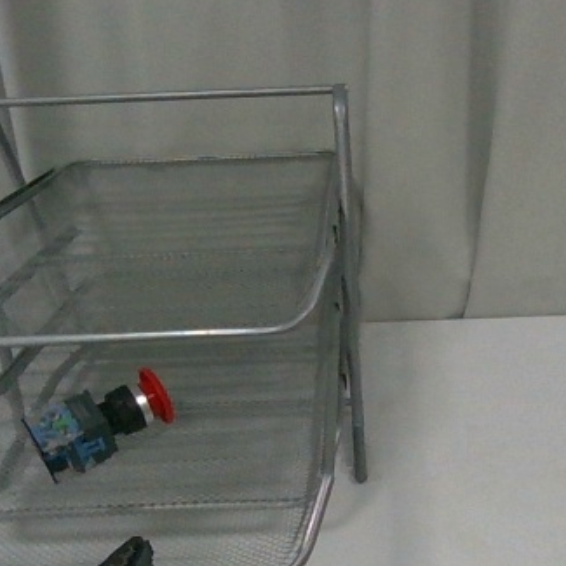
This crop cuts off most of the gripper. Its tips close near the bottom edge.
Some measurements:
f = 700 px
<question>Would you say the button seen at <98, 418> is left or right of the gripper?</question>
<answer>left</answer>
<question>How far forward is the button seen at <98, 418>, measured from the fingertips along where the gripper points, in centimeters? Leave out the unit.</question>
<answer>25.7</answer>
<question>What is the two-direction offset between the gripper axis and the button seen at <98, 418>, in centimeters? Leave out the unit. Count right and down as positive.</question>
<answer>[-15.4, 14.6]</answer>
